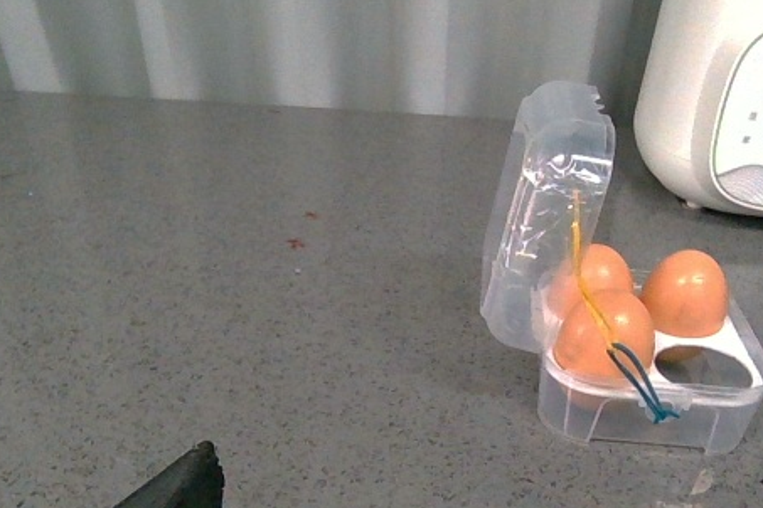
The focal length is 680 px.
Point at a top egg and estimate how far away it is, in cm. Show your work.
Location: (684, 291)
Opposite edges: (642, 293), (728, 293)
Apparent size = 728 − 642 = 86 px
Real size ≈ 3.9 cm
Distance = focal length × real size ÷ apparent size = 680 × 3.9 ÷ 86 = 30.8 cm
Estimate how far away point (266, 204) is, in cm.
51.5
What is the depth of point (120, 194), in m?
0.517
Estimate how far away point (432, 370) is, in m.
0.337
